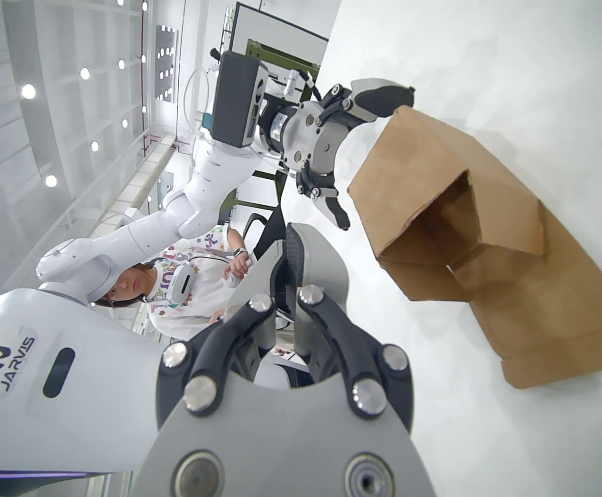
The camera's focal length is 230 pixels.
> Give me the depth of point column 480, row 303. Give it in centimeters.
Its depth is about 16.4 cm.
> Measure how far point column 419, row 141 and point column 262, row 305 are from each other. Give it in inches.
~5.4 in
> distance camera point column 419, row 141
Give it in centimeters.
Close to 14.0 cm.
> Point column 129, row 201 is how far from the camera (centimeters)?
Maybe 503.3 cm.
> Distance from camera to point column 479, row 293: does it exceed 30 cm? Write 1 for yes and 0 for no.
0
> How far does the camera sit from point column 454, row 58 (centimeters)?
It's 20.3 cm away.
